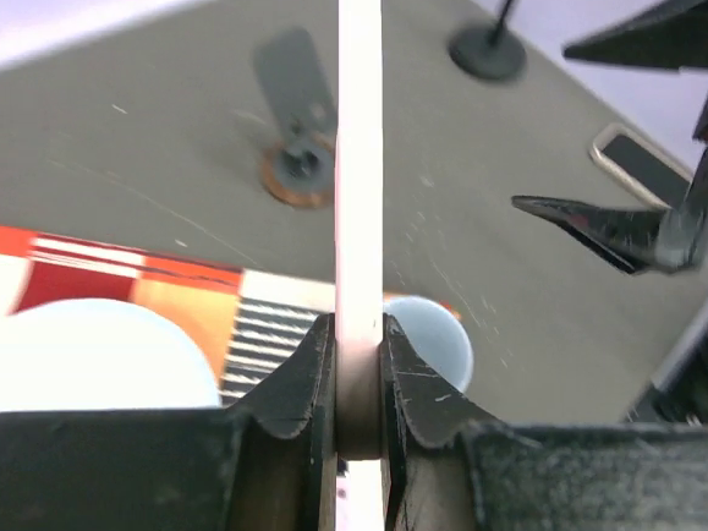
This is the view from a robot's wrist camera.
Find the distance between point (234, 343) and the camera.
0.415 m
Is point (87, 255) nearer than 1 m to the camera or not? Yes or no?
yes
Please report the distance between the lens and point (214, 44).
0.597 m
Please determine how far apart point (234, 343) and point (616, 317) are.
0.394 m
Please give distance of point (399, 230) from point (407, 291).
0.071 m
